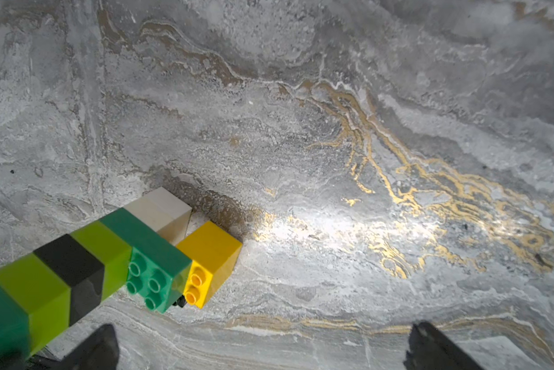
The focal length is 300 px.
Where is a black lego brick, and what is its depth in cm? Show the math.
Location: (66, 257)
Opposite edges: (58, 238), (93, 308)
Size in pixels = sqrt((93 - 58)^2 + (308 - 238)^2) = 78 px
True size ≈ 4.2 cm
Depth = focal length * true size / size in pixels = 300 * 4.2 / 78 = 16.2 cm
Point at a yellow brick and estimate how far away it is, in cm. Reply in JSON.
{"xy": [208, 246], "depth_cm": 20.2}
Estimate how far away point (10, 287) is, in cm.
14.0
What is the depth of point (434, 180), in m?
0.158
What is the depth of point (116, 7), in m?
0.211
